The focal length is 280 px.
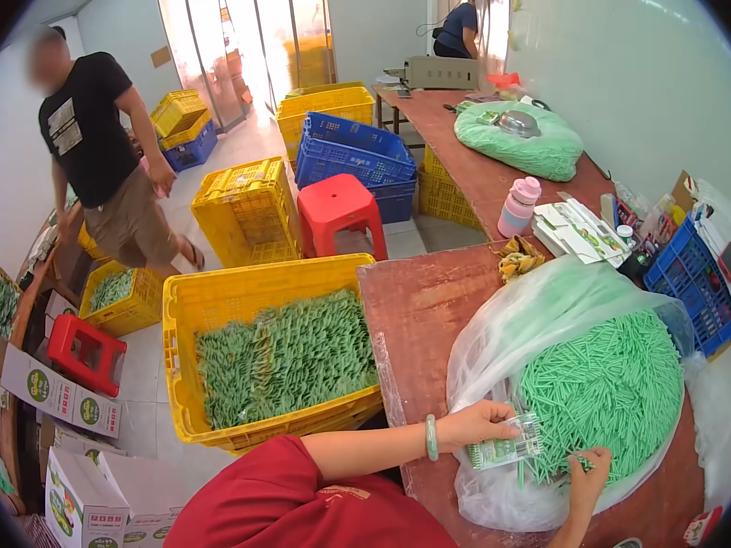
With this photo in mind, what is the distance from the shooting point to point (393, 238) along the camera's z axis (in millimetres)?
1637

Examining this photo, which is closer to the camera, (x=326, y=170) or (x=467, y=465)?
(x=467, y=465)

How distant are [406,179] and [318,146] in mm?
477

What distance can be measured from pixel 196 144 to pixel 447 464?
2.920 metres

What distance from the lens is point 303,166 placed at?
4.095 ft

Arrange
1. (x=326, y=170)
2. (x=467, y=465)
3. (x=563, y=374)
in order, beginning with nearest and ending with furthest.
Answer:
(x=467, y=465)
(x=563, y=374)
(x=326, y=170)

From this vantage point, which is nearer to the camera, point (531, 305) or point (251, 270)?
point (531, 305)

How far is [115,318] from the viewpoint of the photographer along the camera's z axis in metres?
1.105

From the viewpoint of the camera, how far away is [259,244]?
153.6 centimetres

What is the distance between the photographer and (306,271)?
2.528 ft

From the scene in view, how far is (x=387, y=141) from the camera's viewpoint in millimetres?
1554

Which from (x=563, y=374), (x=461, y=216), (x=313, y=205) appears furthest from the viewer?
(x=461, y=216)

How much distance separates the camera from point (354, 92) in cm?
164.4

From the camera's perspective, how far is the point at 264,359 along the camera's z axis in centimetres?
68.6

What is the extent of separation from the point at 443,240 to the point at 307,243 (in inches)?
27.87

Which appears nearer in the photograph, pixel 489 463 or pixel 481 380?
pixel 489 463

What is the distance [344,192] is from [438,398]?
90.3 cm

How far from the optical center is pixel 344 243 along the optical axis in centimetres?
159.7

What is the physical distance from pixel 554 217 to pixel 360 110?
1.267 metres

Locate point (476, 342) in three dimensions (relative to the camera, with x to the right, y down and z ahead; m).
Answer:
(0.203, 0.126, 0.473)

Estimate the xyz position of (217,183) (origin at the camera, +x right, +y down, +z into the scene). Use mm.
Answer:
(-667, -408, 1093)

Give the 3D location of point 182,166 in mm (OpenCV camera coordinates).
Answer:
(-1855, -1094, 2235)

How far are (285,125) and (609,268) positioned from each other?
1607 millimetres
